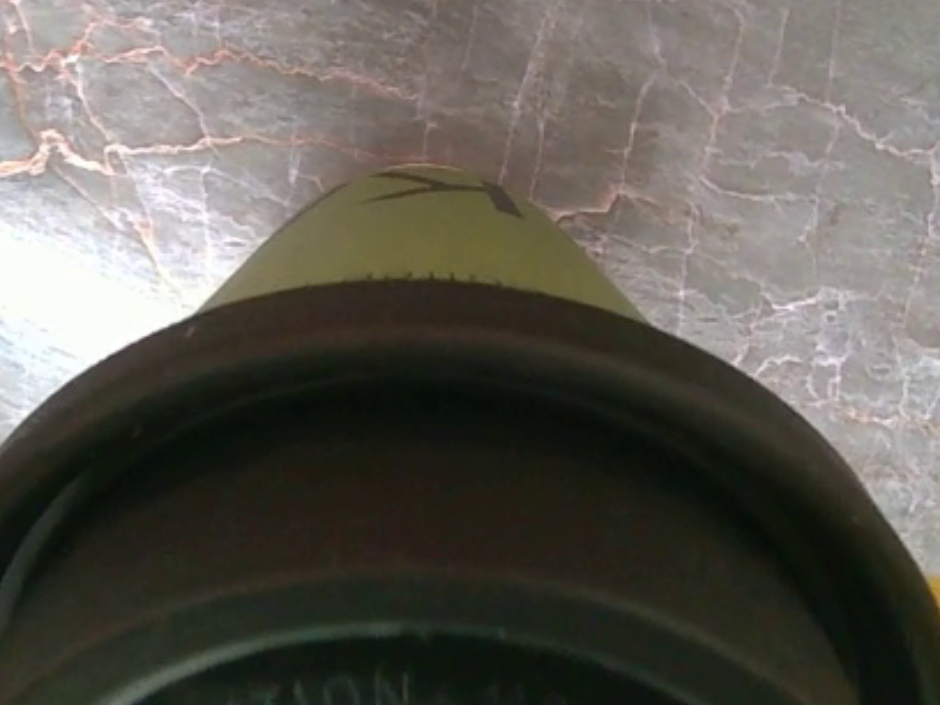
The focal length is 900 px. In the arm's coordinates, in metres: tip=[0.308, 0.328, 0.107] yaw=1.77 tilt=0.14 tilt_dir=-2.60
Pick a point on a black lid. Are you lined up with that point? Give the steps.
Black lid: at (418, 558)
Where the gripper would land: (426, 309)
Offset right in the image ≈ 0.002 m
Offset up in the image ≈ 0.029 m (measured parallel to the ground, though from here the point appears below the landing spot)
Image right, in the arm's axes = (cos(yaw), sin(yaw)) = (cos(1.77), sin(1.77)) = (-0.198, 0.980)
Image up, in the arm's axes = (-sin(yaw), cos(yaw)) = (-0.980, -0.198)
Move = offset right · image right + offset up · image up = 0.002 · (-0.198, 0.980) + 0.029 · (-0.980, -0.198) = (-0.029, -0.004) m
New position = tip + move = (0.308, 0.328) + (-0.029, -0.004) = (0.279, 0.324) m
Distance to move = √((-0.029)² + (-0.004)²) = 0.029 m
Lined up (within 0.02 m)? 0.029 ≥ 0.02, so no
